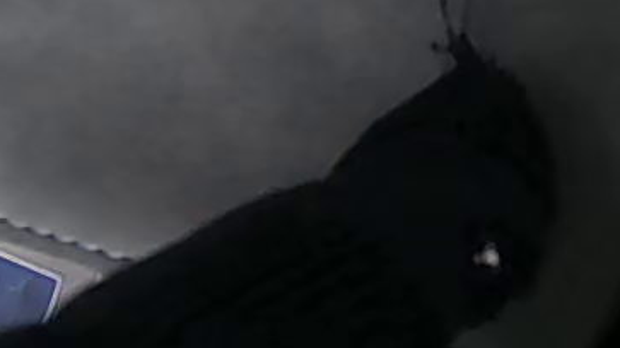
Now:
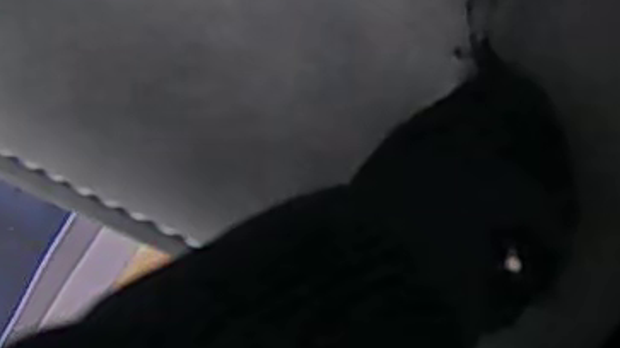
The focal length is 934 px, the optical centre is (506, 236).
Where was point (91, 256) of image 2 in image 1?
out of view
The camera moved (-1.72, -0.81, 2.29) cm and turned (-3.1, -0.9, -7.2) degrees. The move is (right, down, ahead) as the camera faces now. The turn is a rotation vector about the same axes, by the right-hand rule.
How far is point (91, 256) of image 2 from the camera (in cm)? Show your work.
Same point in image 1: out of view, so can't triangulate
Depth ≈ 63.0 cm
